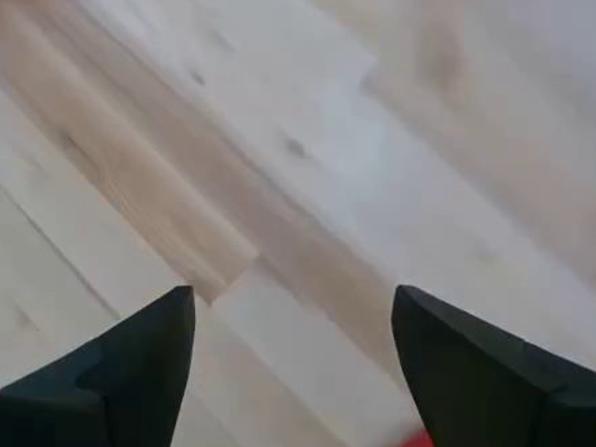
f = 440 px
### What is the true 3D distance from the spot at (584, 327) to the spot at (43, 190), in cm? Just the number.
32.8

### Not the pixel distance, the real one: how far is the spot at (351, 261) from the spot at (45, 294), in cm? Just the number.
19.3

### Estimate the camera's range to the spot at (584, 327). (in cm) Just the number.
24.6

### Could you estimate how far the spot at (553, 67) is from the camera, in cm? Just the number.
26.1

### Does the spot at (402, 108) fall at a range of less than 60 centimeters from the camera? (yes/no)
yes

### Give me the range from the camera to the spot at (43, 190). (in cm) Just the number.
26.7

